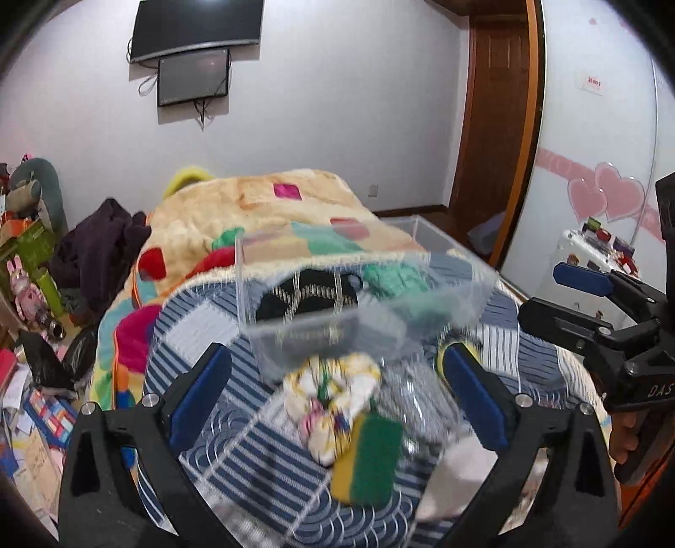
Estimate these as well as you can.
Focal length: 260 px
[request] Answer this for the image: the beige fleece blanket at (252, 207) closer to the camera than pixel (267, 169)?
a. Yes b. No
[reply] a. Yes
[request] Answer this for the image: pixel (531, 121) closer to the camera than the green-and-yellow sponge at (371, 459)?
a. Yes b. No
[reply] b. No
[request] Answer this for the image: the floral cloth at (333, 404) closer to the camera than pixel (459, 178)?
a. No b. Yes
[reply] b. Yes
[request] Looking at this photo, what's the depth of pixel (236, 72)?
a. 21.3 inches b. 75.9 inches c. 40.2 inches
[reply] c. 40.2 inches
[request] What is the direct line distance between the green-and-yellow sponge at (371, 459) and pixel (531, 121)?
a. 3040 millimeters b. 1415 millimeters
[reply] b. 1415 millimeters
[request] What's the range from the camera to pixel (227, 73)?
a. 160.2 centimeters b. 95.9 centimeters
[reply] b. 95.9 centimeters
